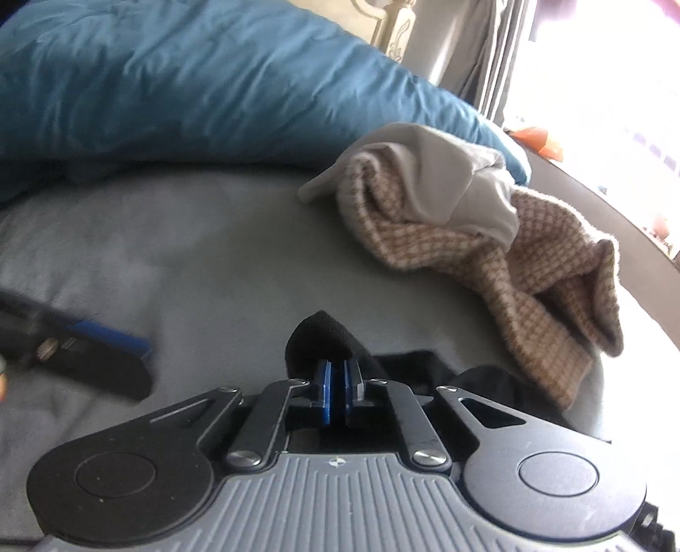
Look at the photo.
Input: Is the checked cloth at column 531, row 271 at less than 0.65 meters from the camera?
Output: yes
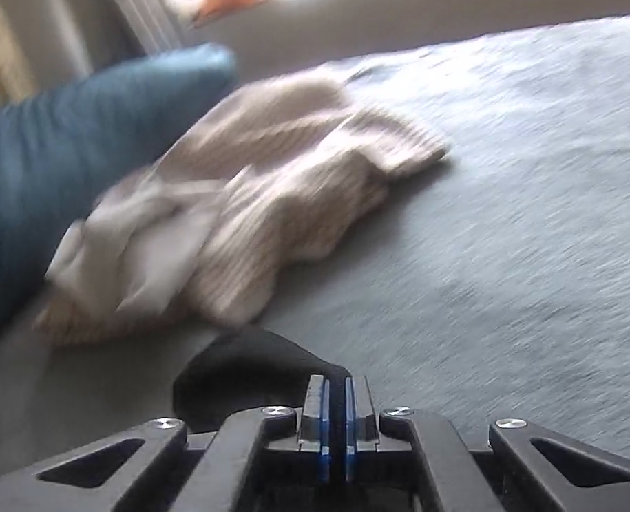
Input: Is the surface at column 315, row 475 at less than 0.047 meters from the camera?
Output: no
